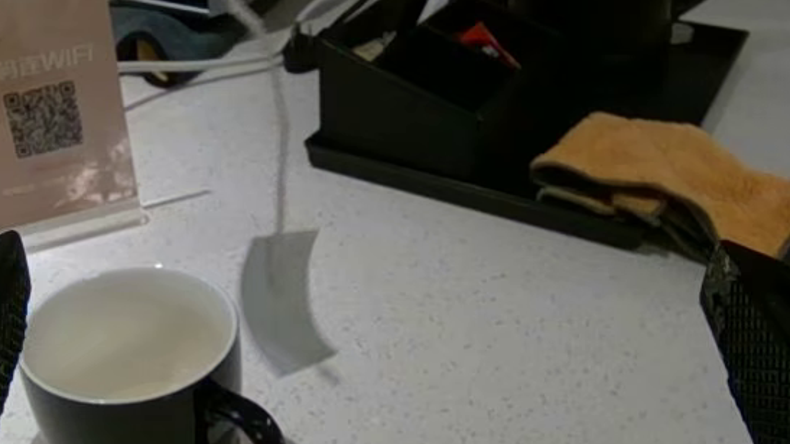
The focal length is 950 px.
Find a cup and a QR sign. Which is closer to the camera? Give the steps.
Cup: at (146, 414), depth: about 36.3 cm
QR sign: at (42, 110), depth: about 57.1 cm
Compare the depths: 36.3 < 57.1
Closer: cup
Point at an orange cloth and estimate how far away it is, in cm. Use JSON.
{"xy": [640, 168], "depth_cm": 58.0}
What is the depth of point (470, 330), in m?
0.523
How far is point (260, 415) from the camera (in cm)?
37.3
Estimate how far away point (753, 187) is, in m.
0.593
